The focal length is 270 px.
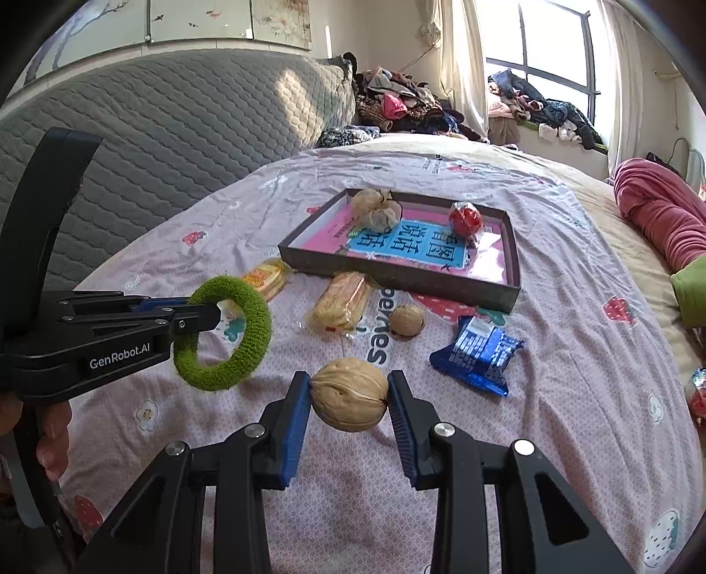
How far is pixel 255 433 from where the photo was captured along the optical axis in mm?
71

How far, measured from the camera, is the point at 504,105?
5.495 feet

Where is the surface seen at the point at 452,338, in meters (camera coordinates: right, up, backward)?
(0.096, -0.028, -0.242)

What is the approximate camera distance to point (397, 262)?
343 mm

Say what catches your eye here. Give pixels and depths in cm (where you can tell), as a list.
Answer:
- ring (247, 327)
- walnut (351, 395): 10.2 cm

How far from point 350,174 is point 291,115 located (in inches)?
26.20

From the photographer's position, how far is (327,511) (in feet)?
0.43

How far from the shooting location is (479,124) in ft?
5.70

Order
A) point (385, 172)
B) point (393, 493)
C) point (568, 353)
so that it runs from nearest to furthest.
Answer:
point (393, 493), point (568, 353), point (385, 172)

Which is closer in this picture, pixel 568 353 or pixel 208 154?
pixel 568 353

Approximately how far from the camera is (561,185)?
61.1 cm

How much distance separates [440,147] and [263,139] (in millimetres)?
792

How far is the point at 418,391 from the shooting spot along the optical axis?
19.6 cm

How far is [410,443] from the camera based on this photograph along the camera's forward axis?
0.232ft

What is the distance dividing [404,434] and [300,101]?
1376 mm

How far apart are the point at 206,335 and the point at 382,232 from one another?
11.30 inches

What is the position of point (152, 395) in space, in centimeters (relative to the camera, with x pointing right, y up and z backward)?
(-19.0, -8.3, -19.9)

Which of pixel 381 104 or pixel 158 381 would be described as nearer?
pixel 158 381
